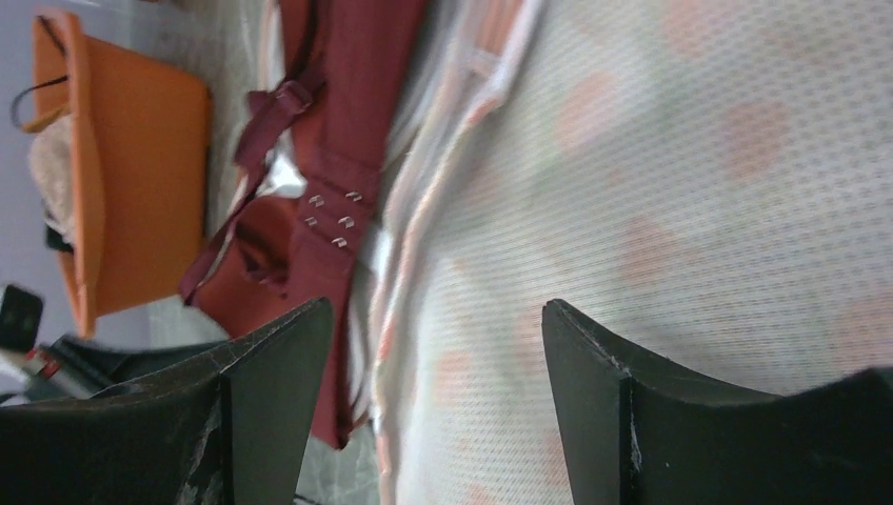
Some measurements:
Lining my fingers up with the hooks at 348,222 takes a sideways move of 0.050 m left.
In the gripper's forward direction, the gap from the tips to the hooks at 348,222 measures 0.082 m.
